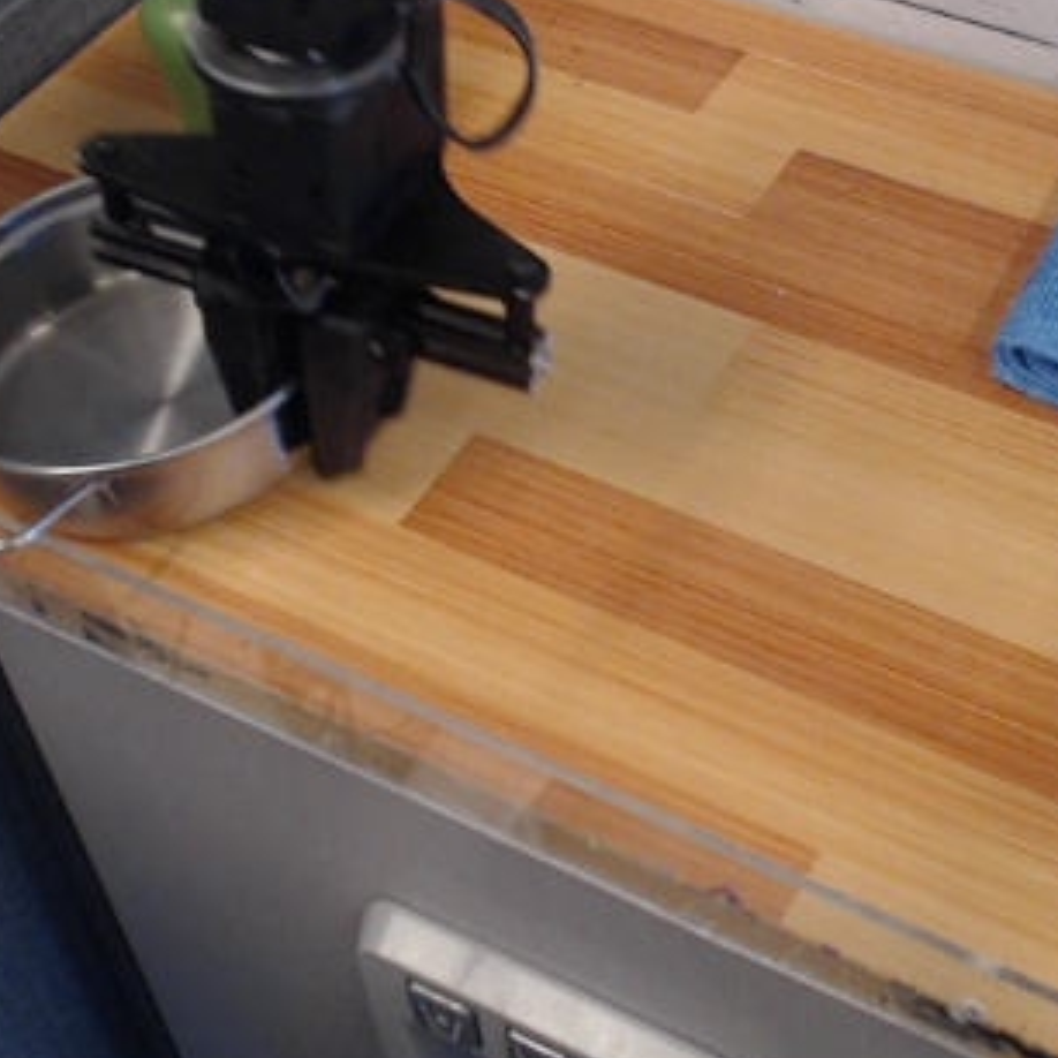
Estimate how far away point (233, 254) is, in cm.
43.0
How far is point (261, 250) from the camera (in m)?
0.414
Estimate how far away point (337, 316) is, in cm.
42.2
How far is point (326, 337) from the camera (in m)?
0.424
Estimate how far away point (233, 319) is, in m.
0.429
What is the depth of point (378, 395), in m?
0.433
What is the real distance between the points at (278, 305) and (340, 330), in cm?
2.3
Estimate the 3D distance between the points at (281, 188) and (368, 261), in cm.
2.2
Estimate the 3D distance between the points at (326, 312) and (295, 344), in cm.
2.9
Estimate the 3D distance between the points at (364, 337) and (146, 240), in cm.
5.5
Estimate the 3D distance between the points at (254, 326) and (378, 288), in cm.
2.8
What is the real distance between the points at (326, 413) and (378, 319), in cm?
3.0
